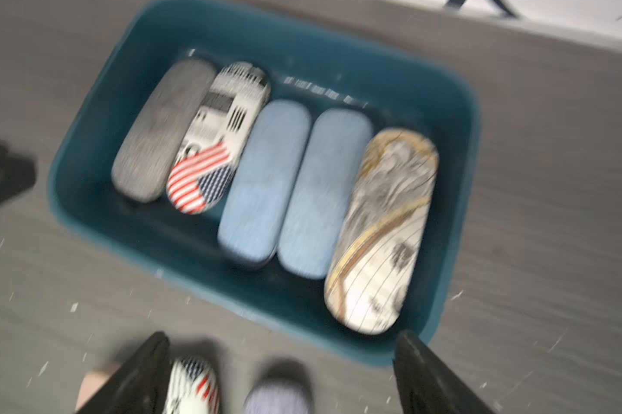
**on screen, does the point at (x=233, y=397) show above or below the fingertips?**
below

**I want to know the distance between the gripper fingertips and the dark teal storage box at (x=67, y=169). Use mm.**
about 270 mm

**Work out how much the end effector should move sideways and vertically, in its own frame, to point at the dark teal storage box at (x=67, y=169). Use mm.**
left 203 mm, down 23 mm

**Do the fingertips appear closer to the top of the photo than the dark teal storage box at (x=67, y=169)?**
no

